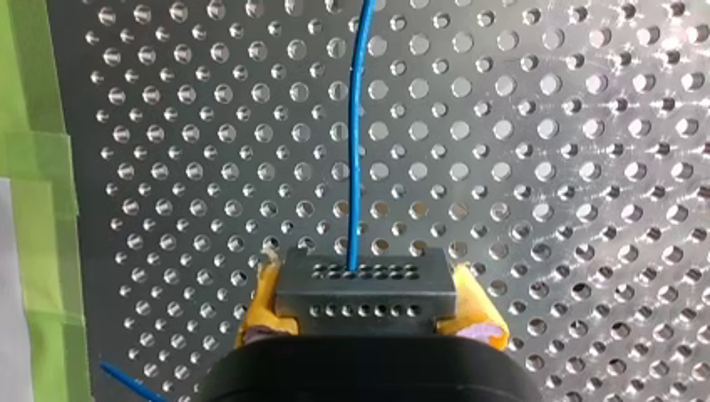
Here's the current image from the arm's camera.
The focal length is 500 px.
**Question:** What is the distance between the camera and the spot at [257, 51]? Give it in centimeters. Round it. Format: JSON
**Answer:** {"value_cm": 25}

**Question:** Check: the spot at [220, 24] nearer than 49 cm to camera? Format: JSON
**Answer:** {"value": true}

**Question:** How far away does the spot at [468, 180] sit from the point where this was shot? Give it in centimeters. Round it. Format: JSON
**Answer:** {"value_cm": 25}

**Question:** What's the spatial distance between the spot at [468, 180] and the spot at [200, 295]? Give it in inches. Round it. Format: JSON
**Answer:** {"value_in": 6}

